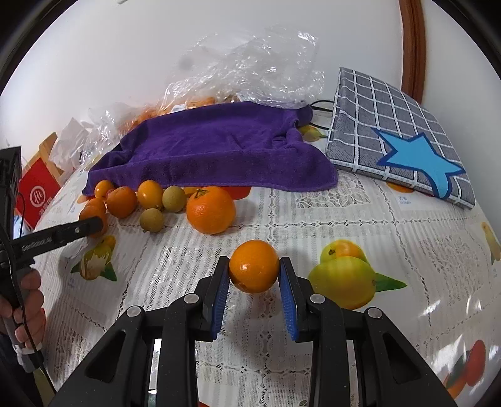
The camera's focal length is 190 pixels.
Getting the large orange at (211, 211) to the blue star means moving it which way on screen, right or left?
[A] left
[B] right
Answer: [B]
Quick one: the large orange at (211, 211) narrower than 100 mm?
[A] No
[B] Yes
Answer: [B]
